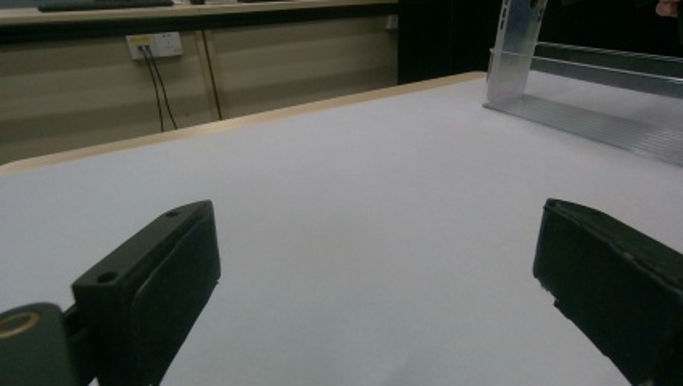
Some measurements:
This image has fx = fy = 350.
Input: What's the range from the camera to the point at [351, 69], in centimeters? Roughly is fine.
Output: 177 centimeters
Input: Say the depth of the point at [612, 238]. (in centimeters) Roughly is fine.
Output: 7 centimeters
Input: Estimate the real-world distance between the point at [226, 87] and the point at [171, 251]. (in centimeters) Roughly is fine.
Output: 152 centimeters
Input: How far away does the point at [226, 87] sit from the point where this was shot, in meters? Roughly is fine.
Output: 1.45 meters
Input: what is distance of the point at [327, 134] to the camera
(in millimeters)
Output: 391 millimeters
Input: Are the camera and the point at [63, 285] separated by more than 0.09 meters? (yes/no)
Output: yes
